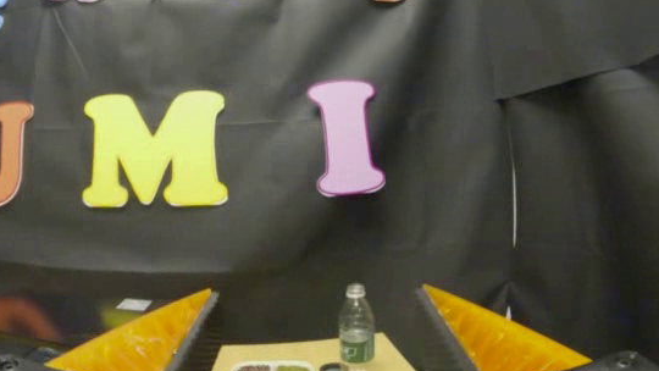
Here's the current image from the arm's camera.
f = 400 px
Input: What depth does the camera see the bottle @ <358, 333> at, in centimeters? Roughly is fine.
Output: 61 cm
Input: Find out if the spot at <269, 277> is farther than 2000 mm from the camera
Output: Nope
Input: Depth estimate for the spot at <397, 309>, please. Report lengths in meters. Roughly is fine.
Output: 0.90 m
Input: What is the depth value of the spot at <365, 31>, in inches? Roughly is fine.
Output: 36 in
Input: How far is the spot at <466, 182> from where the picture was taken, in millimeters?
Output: 928 mm
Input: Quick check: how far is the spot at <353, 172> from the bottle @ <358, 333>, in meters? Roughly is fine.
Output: 0.42 m
